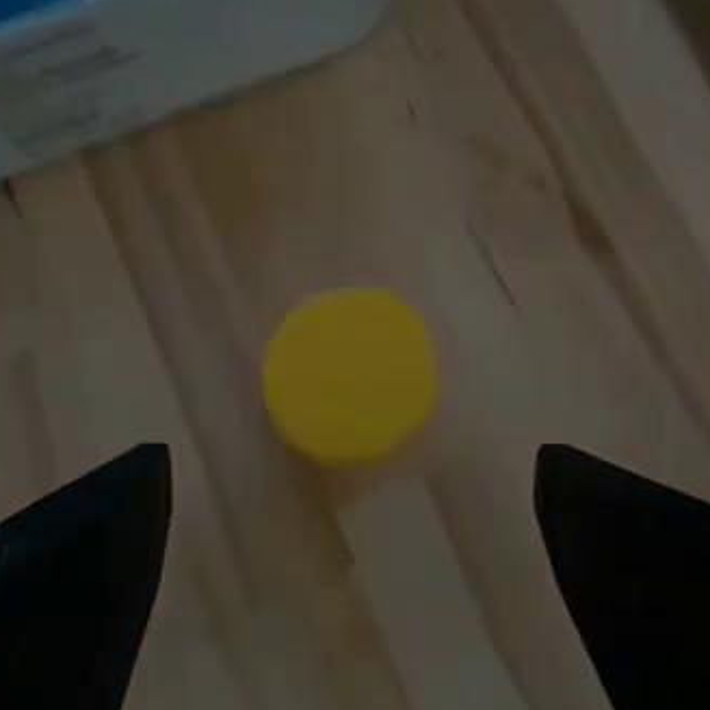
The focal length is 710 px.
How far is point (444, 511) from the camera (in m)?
0.164
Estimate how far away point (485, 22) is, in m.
0.190
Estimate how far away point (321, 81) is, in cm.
18.9
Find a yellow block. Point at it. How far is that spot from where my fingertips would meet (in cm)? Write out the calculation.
Where the fingertips would meet: at (361, 470), depth ≈ 10.9 cm
Yellow block: at (349, 377), depth ≈ 11.3 cm
Forward = object depth − fingertip depth = 11.3 − 10.9 = 0.4 cm
Right of the fingertips ≈ -0.1 cm
Down from the fingertips ≈ -1.4 cm
Distance = √(forward² + right² + down²) = √(0.4² + (-0.1)² + (-1.4)²) = 1.5 cm
